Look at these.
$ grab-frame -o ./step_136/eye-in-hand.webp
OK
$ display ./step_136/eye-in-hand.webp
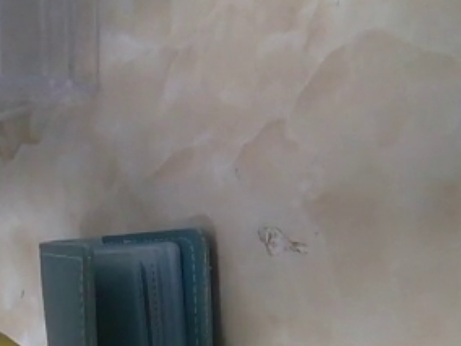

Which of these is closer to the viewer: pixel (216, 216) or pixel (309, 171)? pixel (309, 171)
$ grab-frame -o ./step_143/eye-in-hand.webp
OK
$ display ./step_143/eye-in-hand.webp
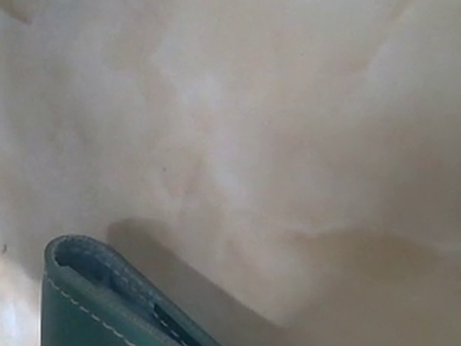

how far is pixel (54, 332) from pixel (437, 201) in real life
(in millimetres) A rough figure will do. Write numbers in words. eighty-two millimetres
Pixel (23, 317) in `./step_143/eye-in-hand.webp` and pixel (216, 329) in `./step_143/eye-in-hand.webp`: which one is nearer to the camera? pixel (216, 329) in `./step_143/eye-in-hand.webp`
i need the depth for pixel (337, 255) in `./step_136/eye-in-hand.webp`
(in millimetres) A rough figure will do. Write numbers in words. one hundred forty-nine millimetres
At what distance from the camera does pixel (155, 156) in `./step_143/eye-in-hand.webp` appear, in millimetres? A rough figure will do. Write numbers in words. one hundred eleven millimetres
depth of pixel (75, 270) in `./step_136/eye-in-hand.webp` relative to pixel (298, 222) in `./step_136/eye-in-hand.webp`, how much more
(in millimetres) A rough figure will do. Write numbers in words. twenty-seven millimetres
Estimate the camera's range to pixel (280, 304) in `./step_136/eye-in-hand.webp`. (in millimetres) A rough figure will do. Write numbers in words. one hundred sixty-two millimetres
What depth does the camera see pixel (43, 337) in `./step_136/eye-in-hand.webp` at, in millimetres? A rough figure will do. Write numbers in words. two hundred sixty millimetres
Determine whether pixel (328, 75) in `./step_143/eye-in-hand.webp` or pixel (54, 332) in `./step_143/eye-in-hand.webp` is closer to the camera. pixel (328, 75) in `./step_143/eye-in-hand.webp`
